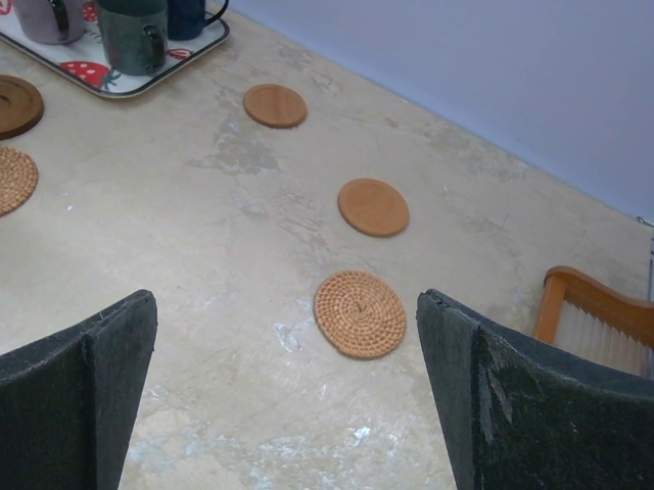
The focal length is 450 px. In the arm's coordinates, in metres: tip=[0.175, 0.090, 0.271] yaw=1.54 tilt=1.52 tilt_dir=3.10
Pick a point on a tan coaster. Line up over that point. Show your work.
Tan coaster: pixel (360, 313)
Spot straight below the gripper: (238, 458)
Offset right in the picture ≈ 0.117 m
Offset up in the picture ≈ 0.143 m
Picture right, in the arm's axes = (cos(yaw), sin(yaw)) = (cos(1.54), sin(1.54)) = (0.031, 1.000)
Picture up, in the arm's axes = (-sin(yaw), cos(yaw)) = (-1.000, 0.031)
Move = offset right × picture right + offset up × picture up = 0.117 × (0.031, 1.000) + 0.143 × (-1.000, 0.031) = (-0.139, 0.121) m
New position = tip + move = (0.175, 0.090) + (-0.139, 0.121) = (0.036, 0.211) m
Length of the move = √((-0.139)² + 0.121²) = 0.184 m
Lined up before moving (within 0.02 m)? 0.184 ≥ 0.02, so no
